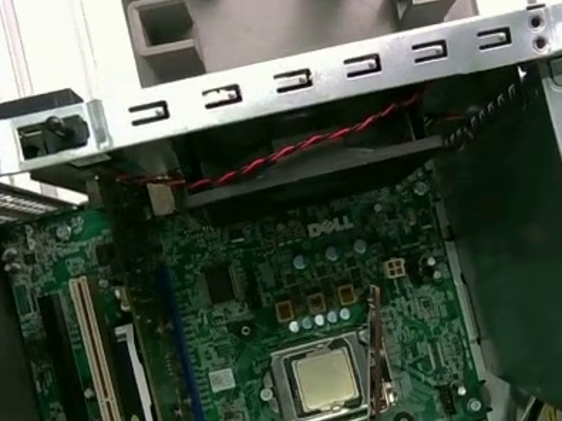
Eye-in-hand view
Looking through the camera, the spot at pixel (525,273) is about 237 mm away.
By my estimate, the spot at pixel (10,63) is 353 mm from the camera.
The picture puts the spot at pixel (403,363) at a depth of 318 mm.
